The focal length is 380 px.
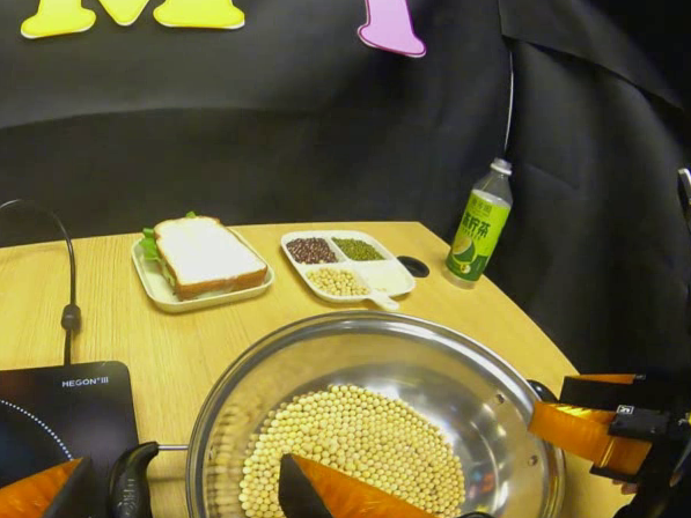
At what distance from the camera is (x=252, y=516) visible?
15.6 cm

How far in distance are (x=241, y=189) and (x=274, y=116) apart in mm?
148

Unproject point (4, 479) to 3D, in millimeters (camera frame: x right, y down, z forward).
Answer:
(-163, 131, 95)

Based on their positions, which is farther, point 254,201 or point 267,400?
point 254,201

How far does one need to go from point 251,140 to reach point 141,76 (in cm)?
20.3

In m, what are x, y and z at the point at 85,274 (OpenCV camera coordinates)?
(-0.286, 0.013, 0.337)

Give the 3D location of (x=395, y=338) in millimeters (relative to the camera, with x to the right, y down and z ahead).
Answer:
(41, 66, 279)

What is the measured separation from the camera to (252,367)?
0.205 m

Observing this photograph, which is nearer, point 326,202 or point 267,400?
point 267,400

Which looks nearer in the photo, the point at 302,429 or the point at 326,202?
the point at 302,429

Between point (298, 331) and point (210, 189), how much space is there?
1.285 feet

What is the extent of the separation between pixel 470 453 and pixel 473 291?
0.979 ft

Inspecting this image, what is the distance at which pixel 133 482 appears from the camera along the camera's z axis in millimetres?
123

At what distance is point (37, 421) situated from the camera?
138 mm

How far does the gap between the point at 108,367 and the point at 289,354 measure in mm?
127

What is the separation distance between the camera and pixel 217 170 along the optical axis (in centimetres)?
53.5

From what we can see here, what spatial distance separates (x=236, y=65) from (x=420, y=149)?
0.396 meters

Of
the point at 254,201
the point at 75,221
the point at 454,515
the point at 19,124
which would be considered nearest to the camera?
the point at 454,515

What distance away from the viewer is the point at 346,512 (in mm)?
96

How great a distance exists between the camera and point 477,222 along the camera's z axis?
17.96 inches

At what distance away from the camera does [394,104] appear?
0.650 meters

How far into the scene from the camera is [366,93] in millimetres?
610

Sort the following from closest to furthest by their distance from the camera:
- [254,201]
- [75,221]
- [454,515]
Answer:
[454,515] < [75,221] < [254,201]
